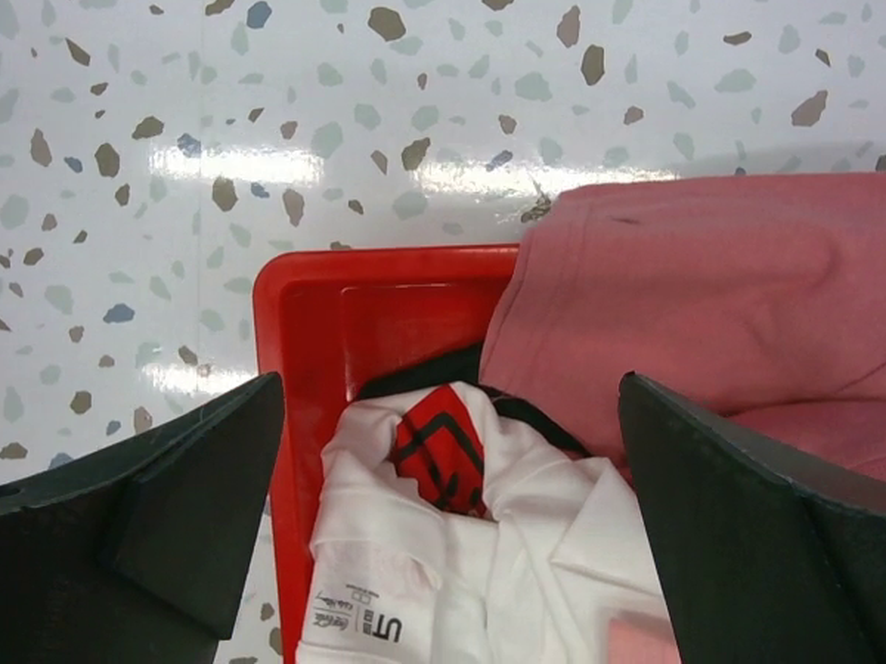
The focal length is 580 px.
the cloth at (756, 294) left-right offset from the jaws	130 mm to the right.
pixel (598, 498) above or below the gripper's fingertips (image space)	Below.
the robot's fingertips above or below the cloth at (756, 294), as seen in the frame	Below.
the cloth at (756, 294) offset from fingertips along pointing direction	84 mm.
